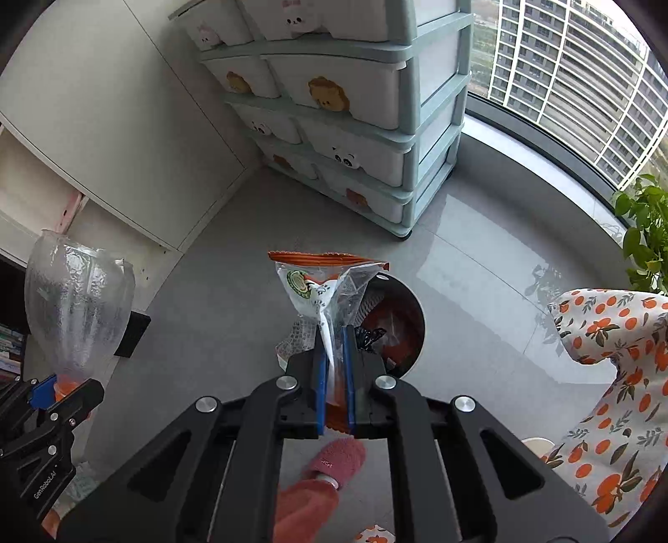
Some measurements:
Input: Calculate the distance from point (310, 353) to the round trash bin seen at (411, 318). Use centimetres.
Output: 42.0
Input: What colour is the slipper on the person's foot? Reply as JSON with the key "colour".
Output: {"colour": "pink"}
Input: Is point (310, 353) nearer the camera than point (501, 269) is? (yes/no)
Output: Yes.
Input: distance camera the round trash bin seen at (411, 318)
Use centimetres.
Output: 48.2
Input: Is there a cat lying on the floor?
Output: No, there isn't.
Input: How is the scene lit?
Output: Daylight comes in through the window at the upper right and reflects off the floor.
